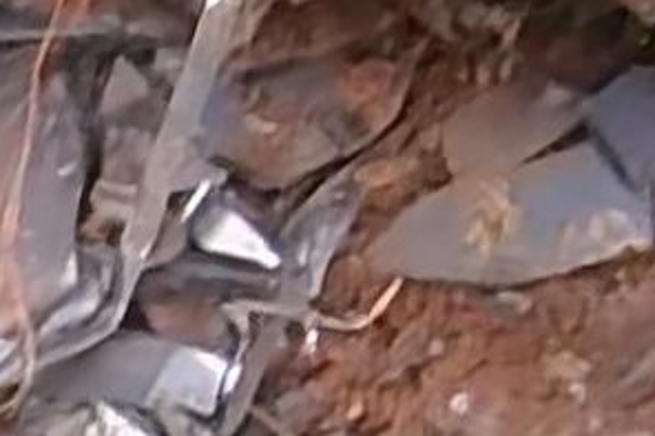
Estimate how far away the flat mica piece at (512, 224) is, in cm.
69.8
